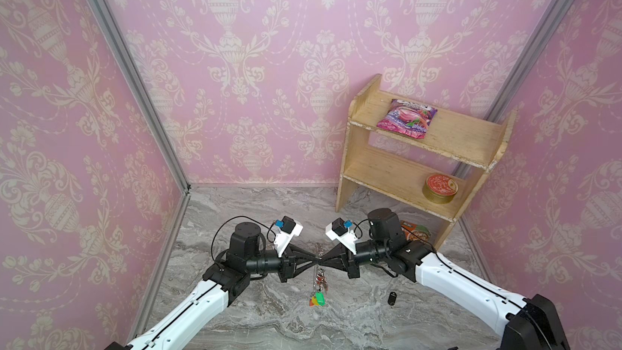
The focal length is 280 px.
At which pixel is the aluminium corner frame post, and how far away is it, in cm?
(133, 69), 86.6 cm
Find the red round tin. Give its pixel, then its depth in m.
(437, 188), 0.876 m
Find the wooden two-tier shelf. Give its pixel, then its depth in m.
(480, 139), 0.750 m
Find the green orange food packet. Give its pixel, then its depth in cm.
(416, 232), 105.4 cm
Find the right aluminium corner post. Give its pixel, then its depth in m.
(502, 102), 0.934 m
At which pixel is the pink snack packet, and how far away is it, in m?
(412, 119), 0.758 m
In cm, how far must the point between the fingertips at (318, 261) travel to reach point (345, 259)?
7.9
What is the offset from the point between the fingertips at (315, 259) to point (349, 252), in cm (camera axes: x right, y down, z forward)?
8.1, -2.5, -5.1
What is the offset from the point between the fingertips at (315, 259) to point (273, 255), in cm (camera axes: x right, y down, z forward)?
-10.3, -1.8, -6.0
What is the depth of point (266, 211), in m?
1.144
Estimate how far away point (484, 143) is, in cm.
74.5
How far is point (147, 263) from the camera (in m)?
0.989
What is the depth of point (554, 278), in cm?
76.4
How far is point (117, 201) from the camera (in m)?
0.839
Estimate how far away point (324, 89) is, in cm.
94.2
